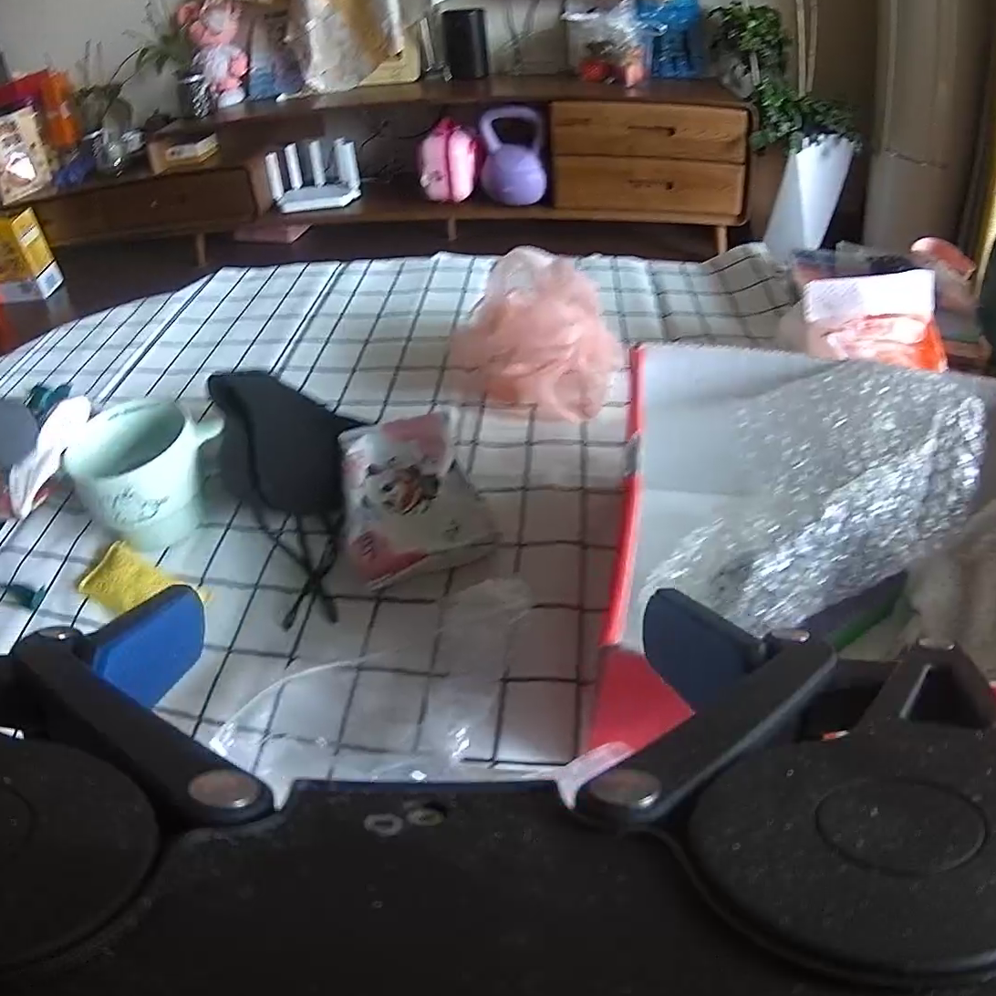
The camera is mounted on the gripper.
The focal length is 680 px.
### If this photo were flipped top-to-bottom, would the mint green mug at (119,490) be to the left or right of the panda-print packet at (413,511)? Return JSON.
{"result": "left"}

### Were the wrist camera rolled upside down about its lens axis, would the mint green mug at (119,490) show up to the right or left of the panda-print packet at (413,511)? Return JSON.
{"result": "right"}

